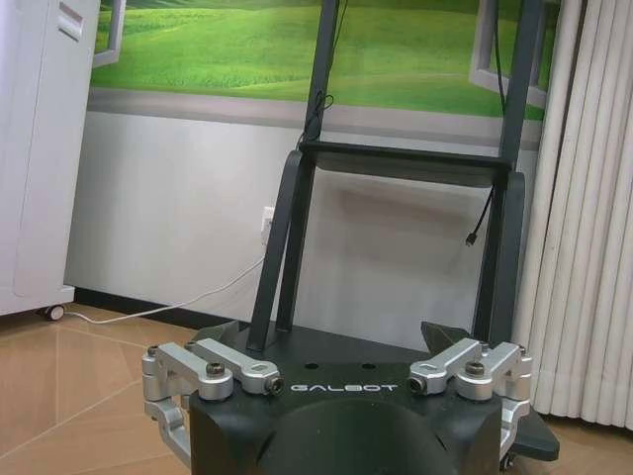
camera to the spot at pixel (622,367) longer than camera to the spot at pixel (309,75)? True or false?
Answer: false
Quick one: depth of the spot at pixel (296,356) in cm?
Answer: about 90.7 cm
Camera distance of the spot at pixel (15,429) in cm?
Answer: about 62.0 cm
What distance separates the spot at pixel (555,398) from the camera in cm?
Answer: about 92.1 cm
